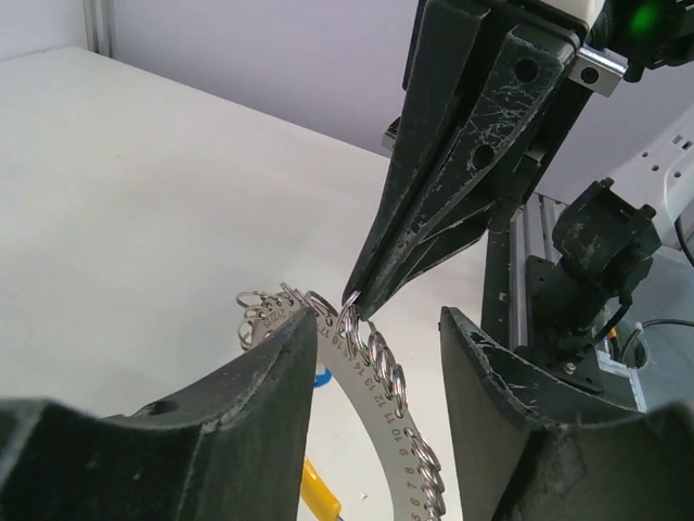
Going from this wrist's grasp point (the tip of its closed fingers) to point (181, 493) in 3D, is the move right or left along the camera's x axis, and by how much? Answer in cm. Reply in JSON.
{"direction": "left", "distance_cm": 2.9}

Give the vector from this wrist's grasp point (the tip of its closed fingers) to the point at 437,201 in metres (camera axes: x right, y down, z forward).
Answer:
(0.025, -0.041, 0.028)

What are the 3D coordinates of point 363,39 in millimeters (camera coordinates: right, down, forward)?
(26, -325, 690)

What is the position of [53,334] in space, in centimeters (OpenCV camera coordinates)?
(-21.1, 5.4, 35.2)

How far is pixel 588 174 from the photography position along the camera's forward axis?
70.1 cm

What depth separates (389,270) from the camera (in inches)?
7.30

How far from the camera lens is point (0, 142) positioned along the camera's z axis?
1.711ft

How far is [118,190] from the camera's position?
0.504 meters

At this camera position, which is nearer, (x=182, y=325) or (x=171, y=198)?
(x=182, y=325)

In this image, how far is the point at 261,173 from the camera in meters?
0.598

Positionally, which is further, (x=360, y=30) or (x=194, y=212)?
(x=360, y=30)

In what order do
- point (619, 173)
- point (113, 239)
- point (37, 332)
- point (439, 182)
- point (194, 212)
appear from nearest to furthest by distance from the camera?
point (439, 182), point (37, 332), point (619, 173), point (113, 239), point (194, 212)

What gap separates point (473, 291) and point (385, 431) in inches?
13.54

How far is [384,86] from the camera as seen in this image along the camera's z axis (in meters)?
0.718

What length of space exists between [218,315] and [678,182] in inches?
16.00

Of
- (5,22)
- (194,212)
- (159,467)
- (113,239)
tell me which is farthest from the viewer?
(5,22)

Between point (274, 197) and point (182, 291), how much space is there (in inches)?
7.49

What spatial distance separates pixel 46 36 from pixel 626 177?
80.2 centimetres

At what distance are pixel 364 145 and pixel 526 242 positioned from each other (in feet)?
1.030

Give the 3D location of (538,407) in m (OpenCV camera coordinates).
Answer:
(0.030, 0.023, 0.070)

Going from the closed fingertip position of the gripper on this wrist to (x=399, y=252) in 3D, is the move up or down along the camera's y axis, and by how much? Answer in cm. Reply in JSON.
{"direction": "up", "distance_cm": 2.2}

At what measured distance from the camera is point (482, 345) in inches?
4.17

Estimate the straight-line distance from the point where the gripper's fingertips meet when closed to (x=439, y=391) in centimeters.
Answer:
26.5

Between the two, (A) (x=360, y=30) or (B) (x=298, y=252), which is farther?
(A) (x=360, y=30)

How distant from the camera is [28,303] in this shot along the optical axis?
369mm

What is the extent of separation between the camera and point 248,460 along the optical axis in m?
0.070

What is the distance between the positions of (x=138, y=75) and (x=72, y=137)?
23.1 centimetres
